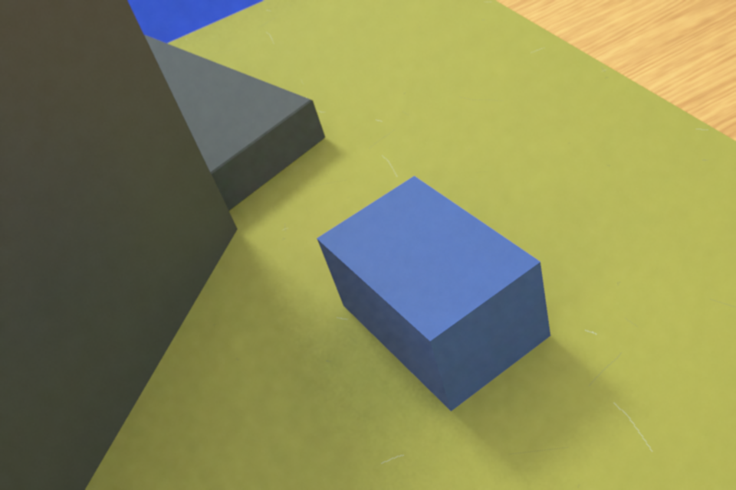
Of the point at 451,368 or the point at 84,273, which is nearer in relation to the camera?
the point at 451,368

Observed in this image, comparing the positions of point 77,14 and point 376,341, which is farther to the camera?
point 376,341

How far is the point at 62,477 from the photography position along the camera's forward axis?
285 mm

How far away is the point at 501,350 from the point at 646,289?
0.064m

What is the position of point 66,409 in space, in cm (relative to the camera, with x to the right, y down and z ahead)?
(-10.9, 5.9, 28.6)

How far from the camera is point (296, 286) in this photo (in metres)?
0.349

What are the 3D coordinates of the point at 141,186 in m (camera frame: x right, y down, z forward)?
(-0.091, -0.024, 0.320)

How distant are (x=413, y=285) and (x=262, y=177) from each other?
0.513 ft

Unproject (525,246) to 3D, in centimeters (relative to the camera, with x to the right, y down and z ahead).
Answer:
(6.6, 0.0, 33.2)

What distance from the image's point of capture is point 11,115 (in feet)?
0.847

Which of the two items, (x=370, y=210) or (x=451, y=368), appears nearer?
(x=451, y=368)

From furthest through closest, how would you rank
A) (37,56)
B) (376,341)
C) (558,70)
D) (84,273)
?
1. (558,70)
2. (376,341)
3. (84,273)
4. (37,56)

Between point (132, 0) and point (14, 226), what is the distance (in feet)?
2.043

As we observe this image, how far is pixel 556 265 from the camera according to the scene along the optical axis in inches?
12.61

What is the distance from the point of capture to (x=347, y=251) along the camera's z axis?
29.7 cm

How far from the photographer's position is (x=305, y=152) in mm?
422

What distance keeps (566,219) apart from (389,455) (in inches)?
5.14

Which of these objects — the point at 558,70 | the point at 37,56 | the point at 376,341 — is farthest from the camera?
the point at 558,70

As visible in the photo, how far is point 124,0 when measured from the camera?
0.306m

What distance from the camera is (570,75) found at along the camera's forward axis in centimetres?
41.4

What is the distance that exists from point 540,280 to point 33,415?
180 millimetres

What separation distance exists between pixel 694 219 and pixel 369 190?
0.147 meters

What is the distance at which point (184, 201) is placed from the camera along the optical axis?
13.67 inches
